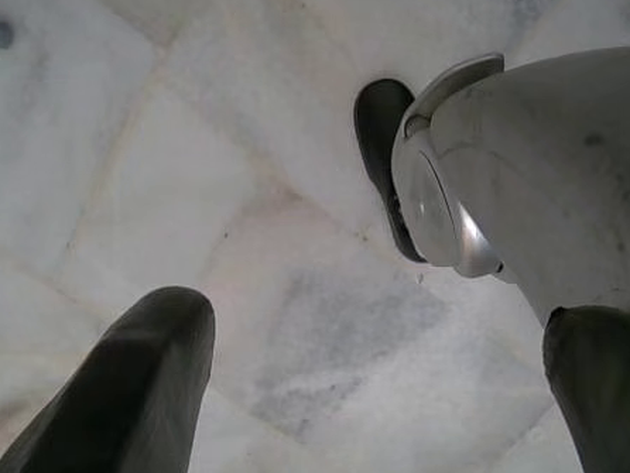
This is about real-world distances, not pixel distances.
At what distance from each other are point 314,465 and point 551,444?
282 mm

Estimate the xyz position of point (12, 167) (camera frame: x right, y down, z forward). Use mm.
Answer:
(-325, -74, 627)

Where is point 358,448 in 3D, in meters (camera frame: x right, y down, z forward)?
(0.052, 0.252, 0.672)

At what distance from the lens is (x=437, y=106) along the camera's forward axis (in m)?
0.281

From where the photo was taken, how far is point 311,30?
582 millimetres

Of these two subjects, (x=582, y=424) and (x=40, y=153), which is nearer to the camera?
(x=582, y=424)

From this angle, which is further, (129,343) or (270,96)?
(270,96)

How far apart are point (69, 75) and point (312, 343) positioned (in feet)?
1.259

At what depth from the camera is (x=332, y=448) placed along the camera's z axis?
2.209 feet

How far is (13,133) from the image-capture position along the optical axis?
2.032ft

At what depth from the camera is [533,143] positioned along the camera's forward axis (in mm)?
161

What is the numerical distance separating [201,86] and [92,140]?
0.130 metres

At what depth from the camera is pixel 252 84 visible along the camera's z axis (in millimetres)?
596

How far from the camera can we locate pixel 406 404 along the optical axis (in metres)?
0.659

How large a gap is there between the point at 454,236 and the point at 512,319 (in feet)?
1.372

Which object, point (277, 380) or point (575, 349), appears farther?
point (277, 380)

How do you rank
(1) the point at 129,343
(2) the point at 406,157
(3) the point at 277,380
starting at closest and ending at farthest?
(1) the point at 129,343 < (2) the point at 406,157 < (3) the point at 277,380

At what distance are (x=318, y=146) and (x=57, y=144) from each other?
0.277 metres

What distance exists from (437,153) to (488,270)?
5.9 centimetres

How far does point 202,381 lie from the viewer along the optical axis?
9.8cm

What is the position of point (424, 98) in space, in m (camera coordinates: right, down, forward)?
(0.059, -0.074, 0.311)

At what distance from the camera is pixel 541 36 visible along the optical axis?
0.578 metres

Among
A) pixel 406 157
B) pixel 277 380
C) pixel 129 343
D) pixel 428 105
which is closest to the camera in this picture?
pixel 129 343
